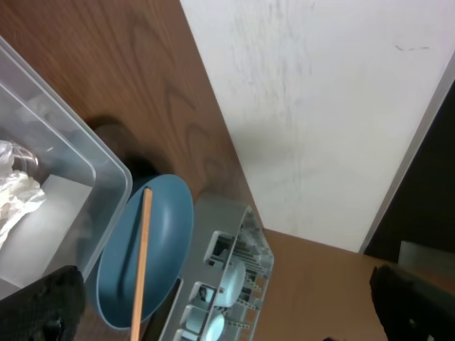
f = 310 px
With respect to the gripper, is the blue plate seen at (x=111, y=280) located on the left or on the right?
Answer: left
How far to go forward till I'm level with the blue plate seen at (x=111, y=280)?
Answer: 23 centimeters
